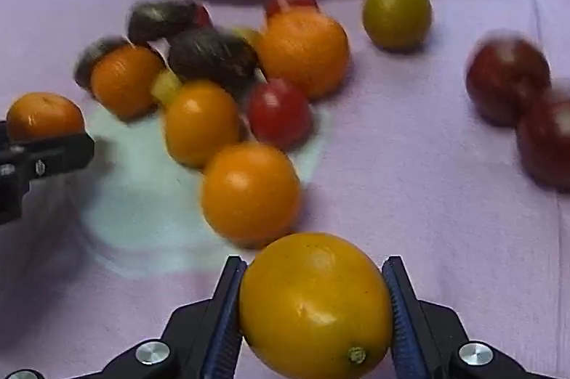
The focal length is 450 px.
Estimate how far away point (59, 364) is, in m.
0.15
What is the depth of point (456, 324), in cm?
8.6
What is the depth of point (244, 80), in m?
0.21
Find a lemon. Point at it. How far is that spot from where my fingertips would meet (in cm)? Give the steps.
Where the fingertips would meet: pixel (319, 279), depth ≈ 12.9 cm
Lemon: pixel (315, 308), depth ≈ 8.8 cm
Ahead = object depth - fingertip depth = 8.8 - 12.9 = -4.1 cm
Right of the fingertips ≈ -0.1 cm
Down from the fingertips ≈ -0.5 cm
Total distance = sqrt(ahead^2 + right^2 + down^2) = sqrt((-4.1)^2 + (-0.1)^2 + (-0.5)^2) = 4.1 cm
